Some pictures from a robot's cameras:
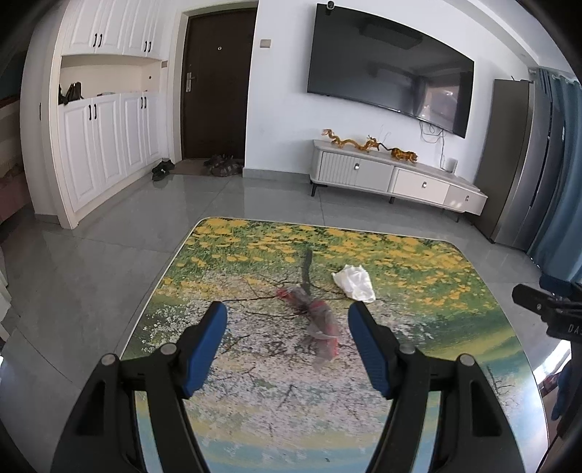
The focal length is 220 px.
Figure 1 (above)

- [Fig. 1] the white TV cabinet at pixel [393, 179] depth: 159.9 cm.
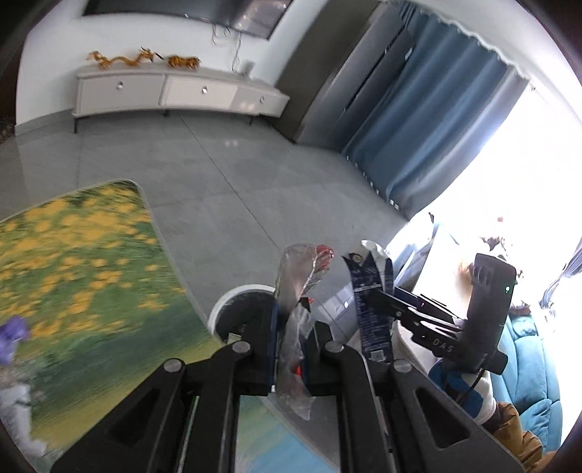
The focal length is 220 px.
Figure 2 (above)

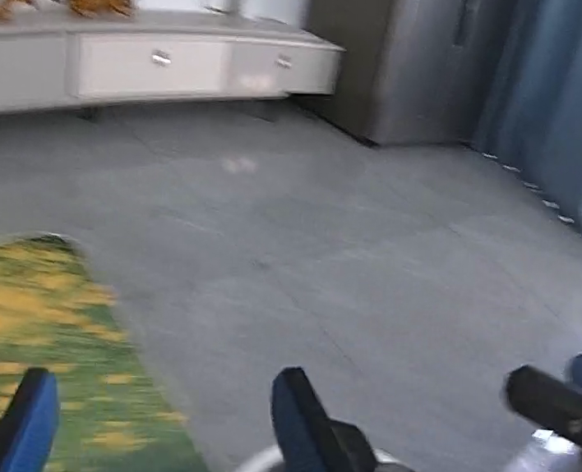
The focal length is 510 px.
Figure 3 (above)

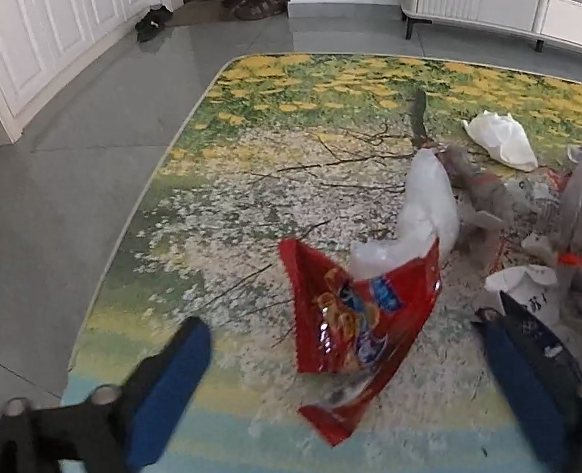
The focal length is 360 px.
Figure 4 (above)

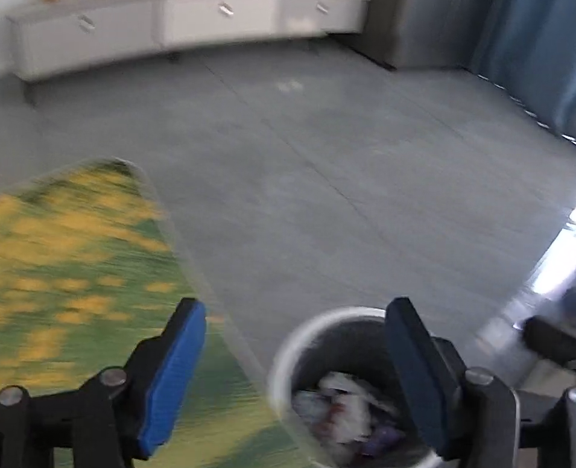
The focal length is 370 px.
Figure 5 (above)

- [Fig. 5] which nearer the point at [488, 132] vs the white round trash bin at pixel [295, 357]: The white round trash bin at pixel [295, 357].
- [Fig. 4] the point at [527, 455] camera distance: 12.1 cm.
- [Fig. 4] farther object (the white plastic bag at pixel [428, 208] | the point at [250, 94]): The point at [250, 94].
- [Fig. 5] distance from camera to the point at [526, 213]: 119.1 cm.
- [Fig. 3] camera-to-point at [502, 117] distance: 246.8 cm.
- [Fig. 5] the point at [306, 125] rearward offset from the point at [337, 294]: 49.6 cm.
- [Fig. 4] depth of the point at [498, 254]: 17.1 cm.
